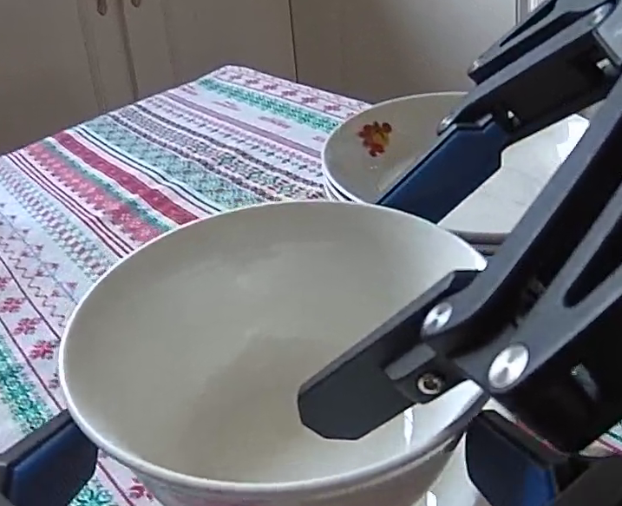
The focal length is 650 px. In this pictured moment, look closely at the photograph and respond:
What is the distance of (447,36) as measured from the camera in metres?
1.017

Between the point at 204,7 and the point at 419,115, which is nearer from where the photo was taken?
the point at 419,115

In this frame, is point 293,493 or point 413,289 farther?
point 413,289

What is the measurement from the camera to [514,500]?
0.365ft

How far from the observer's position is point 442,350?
106 mm

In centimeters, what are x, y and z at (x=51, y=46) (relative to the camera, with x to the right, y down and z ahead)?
(-43.3, -34.9, 98.6)

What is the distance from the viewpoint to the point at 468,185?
18.4 cm

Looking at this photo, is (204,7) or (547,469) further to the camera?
(204,7)

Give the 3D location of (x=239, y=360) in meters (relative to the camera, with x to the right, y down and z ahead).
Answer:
(-0.020, 0.031, 0.183)

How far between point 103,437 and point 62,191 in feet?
1.266

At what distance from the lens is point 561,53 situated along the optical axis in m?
0.150

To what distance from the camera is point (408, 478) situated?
11.6cm

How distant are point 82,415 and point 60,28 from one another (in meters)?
1.023

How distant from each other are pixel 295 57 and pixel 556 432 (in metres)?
1.335

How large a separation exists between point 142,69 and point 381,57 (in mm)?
440

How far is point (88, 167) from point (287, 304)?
14.49 inches

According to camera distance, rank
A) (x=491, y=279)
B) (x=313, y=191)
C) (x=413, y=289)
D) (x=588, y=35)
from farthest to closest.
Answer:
(x=313, y=191), (x=413, y=289), (x=588, y=35), (x=491, y=279)

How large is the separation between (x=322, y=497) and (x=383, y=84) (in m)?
1.145

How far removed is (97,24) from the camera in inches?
40.35

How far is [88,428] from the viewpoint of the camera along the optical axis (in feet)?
0.395

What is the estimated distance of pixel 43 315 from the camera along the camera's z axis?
1.121 feet

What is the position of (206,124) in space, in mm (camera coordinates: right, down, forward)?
(-91, -113, 555)

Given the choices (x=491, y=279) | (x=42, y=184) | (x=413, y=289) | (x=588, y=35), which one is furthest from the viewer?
(x=42, y=184)
